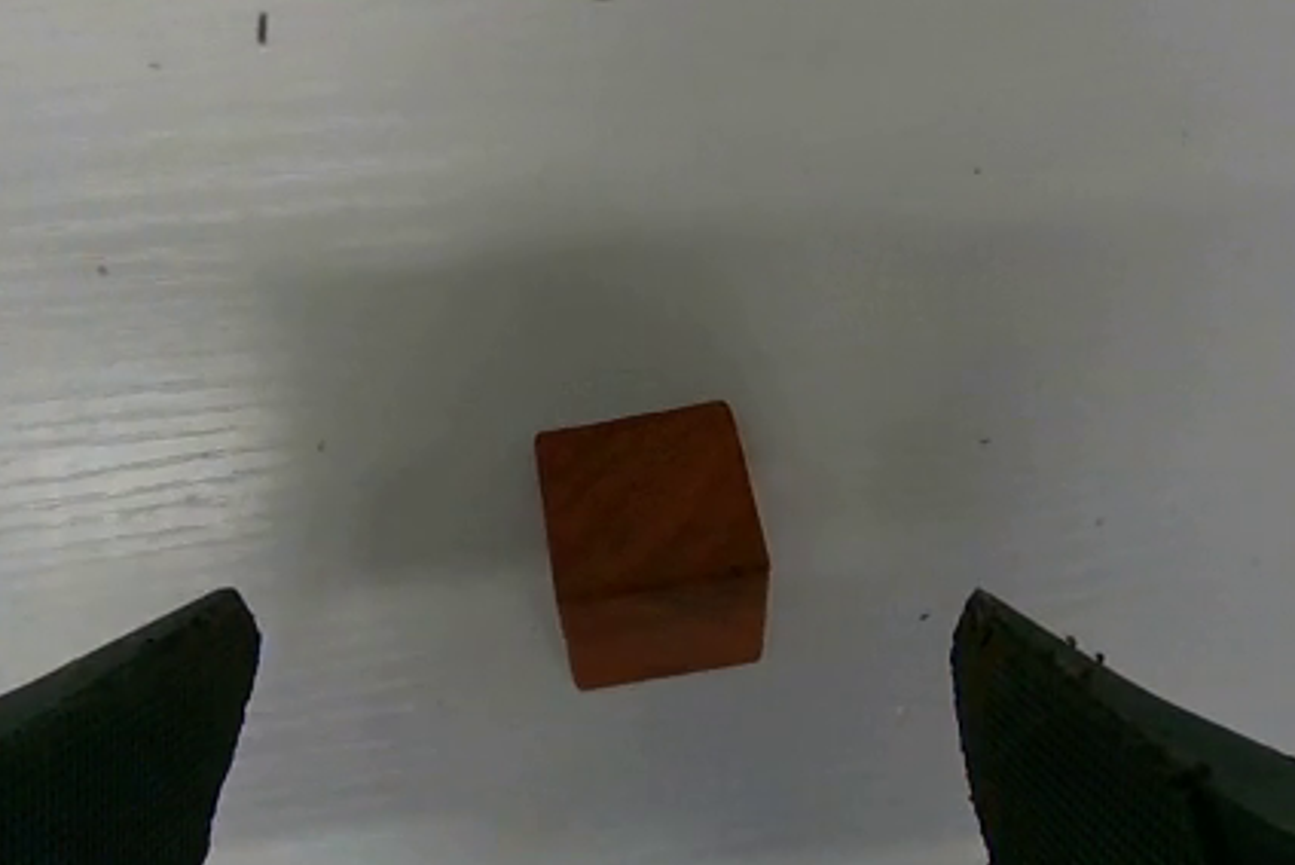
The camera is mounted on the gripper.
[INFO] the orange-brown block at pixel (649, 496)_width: 1.1 in
